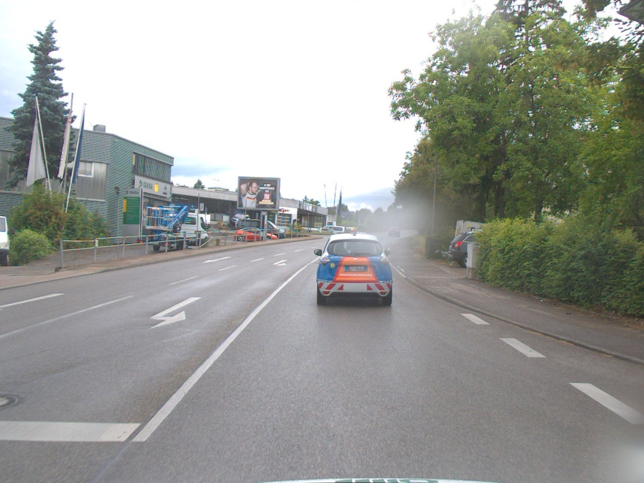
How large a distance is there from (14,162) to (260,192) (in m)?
24.4

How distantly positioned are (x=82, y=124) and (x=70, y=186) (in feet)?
12.0

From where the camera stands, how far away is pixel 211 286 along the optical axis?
1819 centimetres

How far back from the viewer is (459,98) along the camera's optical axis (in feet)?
119

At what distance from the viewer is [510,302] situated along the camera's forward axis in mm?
14476

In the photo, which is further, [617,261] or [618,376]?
[617,261]

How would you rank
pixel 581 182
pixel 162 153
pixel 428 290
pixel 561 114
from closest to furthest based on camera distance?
pixel 428 290 → pixel 561 114 → pixel 581 182 → pixel 162 153

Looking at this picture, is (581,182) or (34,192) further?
(581,182)

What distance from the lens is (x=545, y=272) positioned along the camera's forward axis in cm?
1596

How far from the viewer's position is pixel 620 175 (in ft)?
94.0

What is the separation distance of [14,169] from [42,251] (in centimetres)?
945

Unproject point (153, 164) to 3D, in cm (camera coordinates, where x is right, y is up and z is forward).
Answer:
(-1305, 570, 5092)

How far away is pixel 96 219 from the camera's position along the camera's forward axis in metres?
43.0

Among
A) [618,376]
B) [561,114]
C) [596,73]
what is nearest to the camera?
[618,376]

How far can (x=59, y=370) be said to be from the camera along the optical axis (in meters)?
7.49

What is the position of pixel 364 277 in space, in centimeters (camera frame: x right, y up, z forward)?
(90, -72, 1364)

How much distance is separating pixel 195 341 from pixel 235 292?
7.03m

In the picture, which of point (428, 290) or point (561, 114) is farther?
point (561, 114)

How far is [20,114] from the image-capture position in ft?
120

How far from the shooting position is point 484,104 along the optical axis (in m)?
37.4

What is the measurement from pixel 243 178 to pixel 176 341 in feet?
164

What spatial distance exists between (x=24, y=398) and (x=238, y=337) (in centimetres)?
390

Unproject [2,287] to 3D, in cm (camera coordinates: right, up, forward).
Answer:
(-786, -107, 1641)
